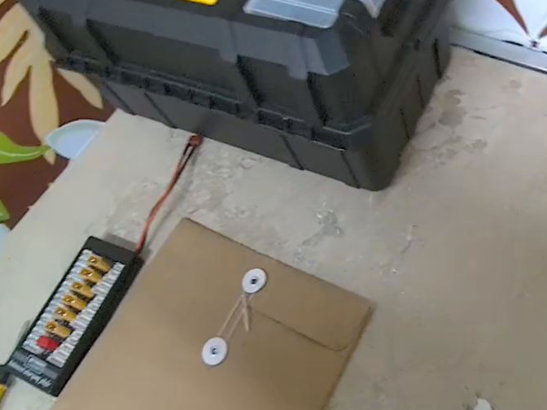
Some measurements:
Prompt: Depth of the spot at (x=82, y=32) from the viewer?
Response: 57.8cm.

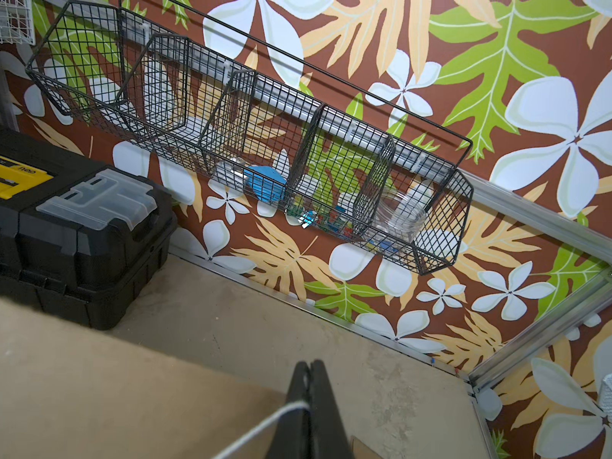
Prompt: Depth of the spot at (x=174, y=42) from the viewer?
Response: 38.4cm.

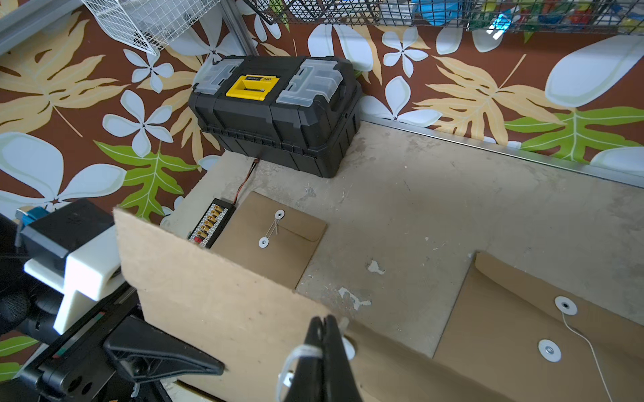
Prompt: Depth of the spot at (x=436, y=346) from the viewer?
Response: 34.7cm.

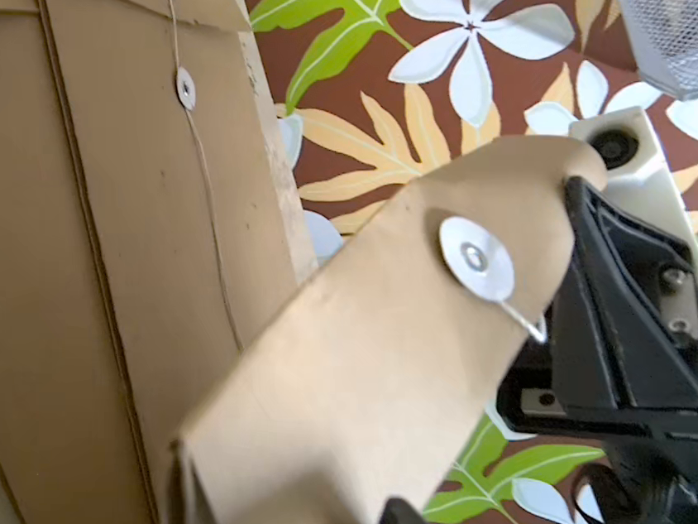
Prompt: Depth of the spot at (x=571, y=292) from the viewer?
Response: 22.7cm.

